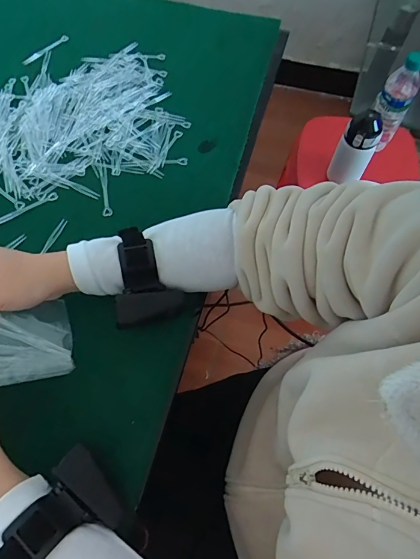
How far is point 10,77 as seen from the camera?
0.557 meters

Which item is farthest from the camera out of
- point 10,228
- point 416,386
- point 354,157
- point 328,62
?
point 328,62

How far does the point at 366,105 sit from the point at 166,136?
2.497 ft

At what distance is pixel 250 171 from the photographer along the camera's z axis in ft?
4.458

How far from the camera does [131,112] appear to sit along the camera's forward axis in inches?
20.57

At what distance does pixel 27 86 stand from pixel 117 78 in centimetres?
13.5

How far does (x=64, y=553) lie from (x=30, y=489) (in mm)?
55

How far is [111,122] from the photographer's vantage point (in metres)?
0.516

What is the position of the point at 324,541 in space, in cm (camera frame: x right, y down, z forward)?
(8.0, 18.3, 26.1)

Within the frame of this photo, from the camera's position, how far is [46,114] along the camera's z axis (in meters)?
0.517

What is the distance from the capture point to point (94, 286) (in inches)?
14.77

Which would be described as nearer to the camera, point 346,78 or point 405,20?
point 405,20

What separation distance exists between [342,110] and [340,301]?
1.504 m

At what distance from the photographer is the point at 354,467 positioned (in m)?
0.239

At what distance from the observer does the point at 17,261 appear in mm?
350

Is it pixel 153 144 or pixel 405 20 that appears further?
pixel 405 20

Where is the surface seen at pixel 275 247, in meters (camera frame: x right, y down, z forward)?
(0.059, -0.029, 0.340)

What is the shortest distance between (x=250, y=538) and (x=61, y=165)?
1.633 ft

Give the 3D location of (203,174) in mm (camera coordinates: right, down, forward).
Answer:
(-9, -141, 498)

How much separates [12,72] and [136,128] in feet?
0.742

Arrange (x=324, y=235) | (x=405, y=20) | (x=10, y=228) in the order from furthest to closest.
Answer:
1. (x=405, y=20)
2. (x=10, y=228)
3. (x=324, y=235)

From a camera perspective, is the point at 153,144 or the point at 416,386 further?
the point at 153,144

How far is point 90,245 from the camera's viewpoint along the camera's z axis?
0.368 m
